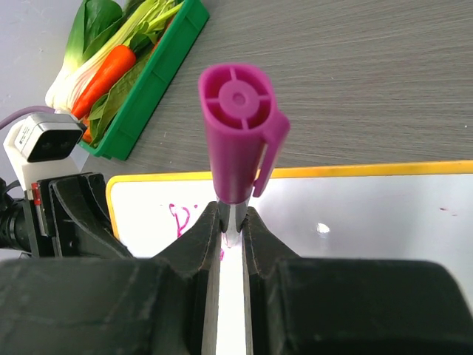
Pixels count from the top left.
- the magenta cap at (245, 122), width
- 0.017 m
